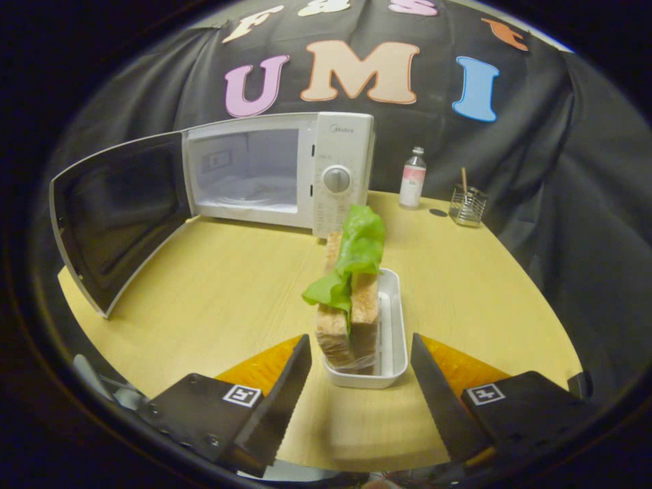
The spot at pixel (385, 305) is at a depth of 0.27 m.
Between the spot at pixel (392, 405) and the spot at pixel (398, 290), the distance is 0.15 m.
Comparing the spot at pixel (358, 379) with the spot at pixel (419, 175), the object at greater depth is the spot at pixel (419, 175).
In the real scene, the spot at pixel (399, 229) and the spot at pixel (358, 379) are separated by 0.40 m, point to point.
